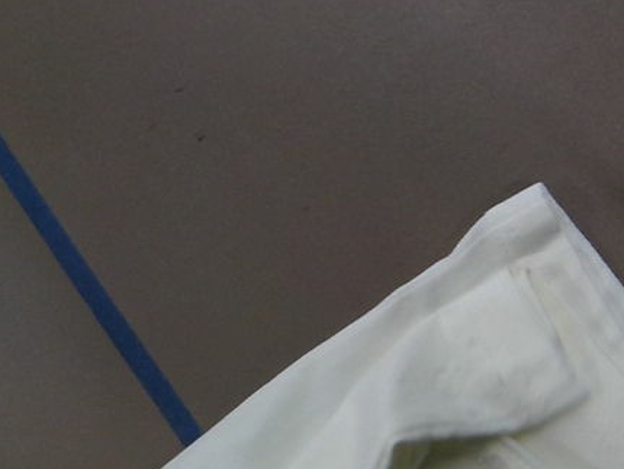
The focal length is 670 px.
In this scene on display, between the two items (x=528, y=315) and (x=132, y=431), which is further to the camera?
(x=132, y=431)

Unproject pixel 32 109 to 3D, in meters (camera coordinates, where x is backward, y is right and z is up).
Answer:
(-0.286, -0.115, 0.052)

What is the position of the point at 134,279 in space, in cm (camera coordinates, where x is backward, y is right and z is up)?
(-27.1, -7.1, -1.8)

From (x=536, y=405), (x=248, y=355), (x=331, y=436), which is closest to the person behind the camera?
(x=536, y=405)

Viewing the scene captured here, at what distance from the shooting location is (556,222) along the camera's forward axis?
0.22m

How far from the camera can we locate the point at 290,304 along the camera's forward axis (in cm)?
25.1

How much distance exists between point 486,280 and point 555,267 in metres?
0.02

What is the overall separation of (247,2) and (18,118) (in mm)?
110

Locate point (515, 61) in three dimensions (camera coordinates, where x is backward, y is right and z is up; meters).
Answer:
(-0.230, 0.070, 0.060)

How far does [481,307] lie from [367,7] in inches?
4.53

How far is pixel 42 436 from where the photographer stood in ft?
0.92

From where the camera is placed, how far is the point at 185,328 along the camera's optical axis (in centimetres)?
26.4

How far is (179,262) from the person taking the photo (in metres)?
0.27

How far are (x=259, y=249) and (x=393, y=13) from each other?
99mm

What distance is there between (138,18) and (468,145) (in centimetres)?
14.0

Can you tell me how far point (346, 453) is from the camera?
9.03 inches

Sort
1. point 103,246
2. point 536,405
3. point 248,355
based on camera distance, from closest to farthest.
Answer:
point 536,405, point 248,355, point 103,246

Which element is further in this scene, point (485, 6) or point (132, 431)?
point (132, 431)

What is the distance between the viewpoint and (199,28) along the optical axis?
0.27 metres

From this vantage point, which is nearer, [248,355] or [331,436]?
[331,436]

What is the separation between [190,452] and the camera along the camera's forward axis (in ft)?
0.83

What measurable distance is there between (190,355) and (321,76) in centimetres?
11.8

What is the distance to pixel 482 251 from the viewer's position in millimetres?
228
